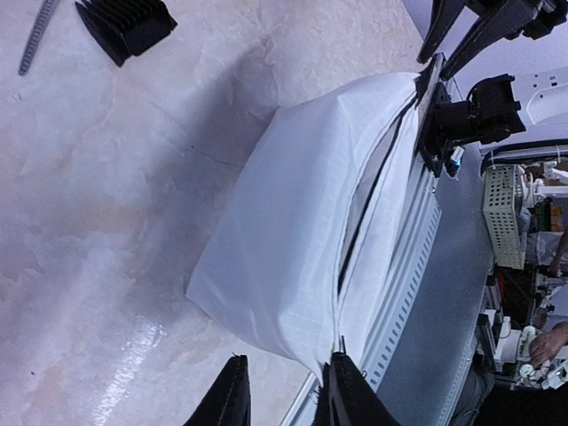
what's the in-plane offset to the black comb guard @ (125, 27) from the tool tip's line
(in centimetres)
=> 9.8 cm to the left, 12.3 cm up
Would the black comb guard @ (125, 27) remain out ahead of the end effector after it moves 22 cm forward?
=> no
